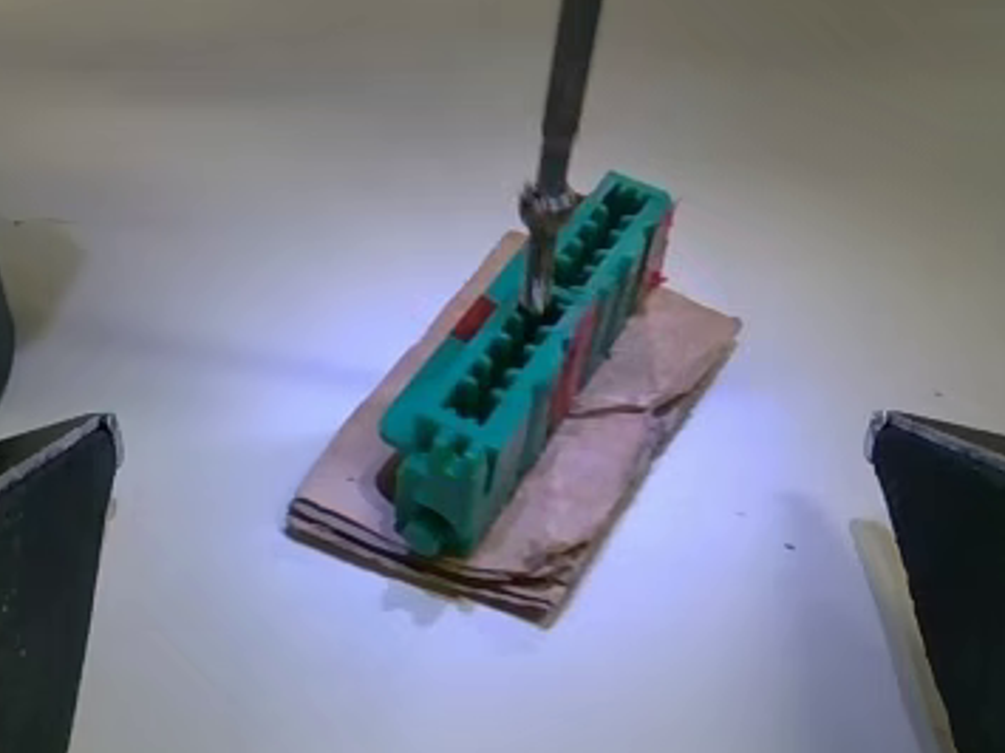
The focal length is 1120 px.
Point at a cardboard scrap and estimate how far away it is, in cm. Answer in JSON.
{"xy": [672, 349], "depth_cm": 12.2}
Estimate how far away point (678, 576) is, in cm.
10.4
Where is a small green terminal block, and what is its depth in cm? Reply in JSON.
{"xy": [471, 426], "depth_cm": 9.6}
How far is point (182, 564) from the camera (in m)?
0.104
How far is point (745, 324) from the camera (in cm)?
12.7
